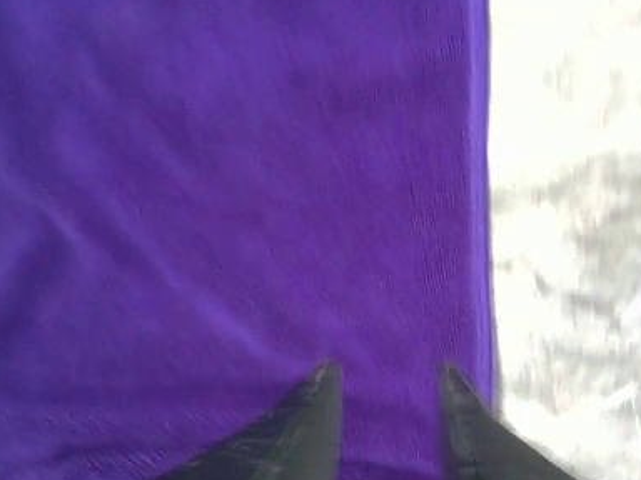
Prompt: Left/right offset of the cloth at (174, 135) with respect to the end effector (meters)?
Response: 0.076 meters left

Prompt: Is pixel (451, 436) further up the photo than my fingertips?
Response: no

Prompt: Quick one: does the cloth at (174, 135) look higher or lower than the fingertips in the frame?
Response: higher

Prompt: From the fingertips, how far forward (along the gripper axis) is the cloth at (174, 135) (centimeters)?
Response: 10.4 centimeters

